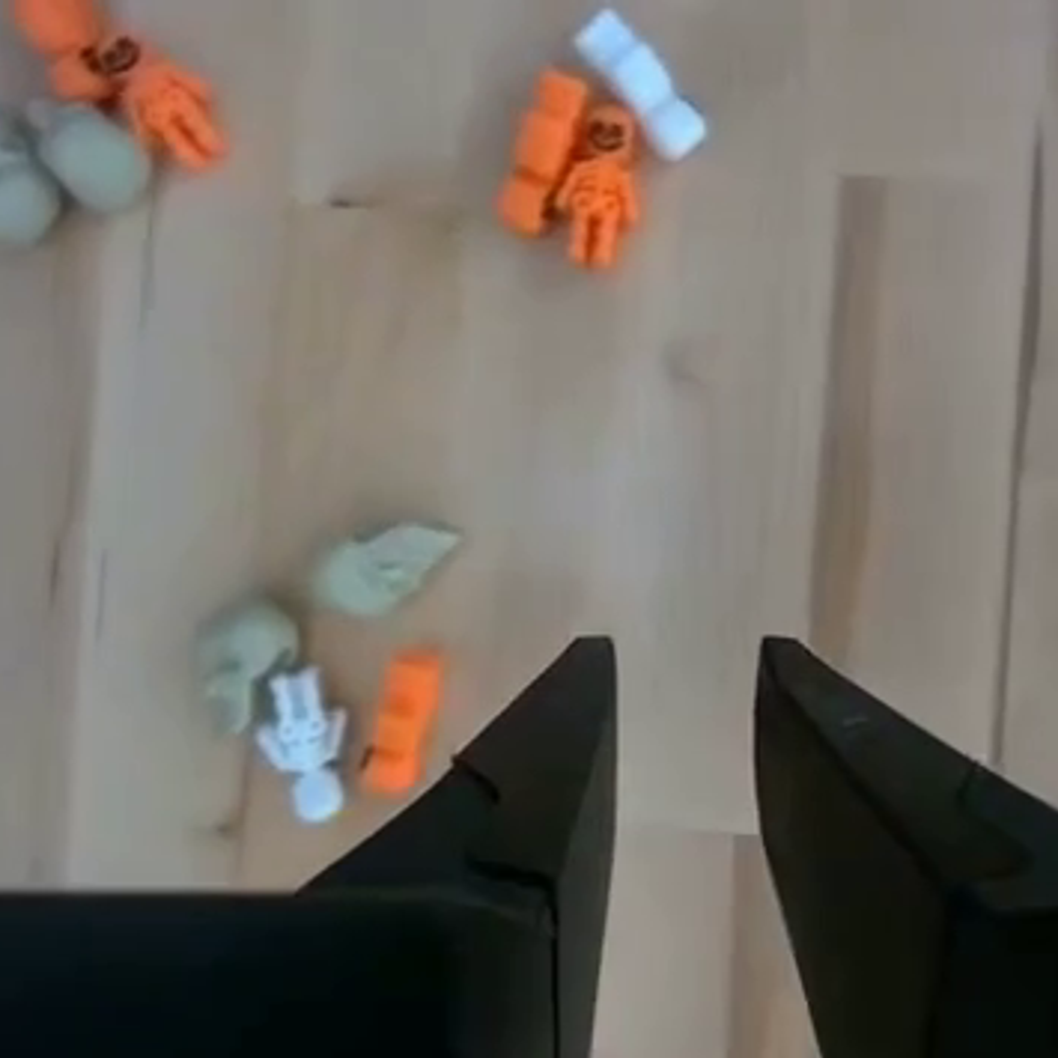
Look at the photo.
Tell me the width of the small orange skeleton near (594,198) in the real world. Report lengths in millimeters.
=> 17
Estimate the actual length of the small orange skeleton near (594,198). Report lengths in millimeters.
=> 35
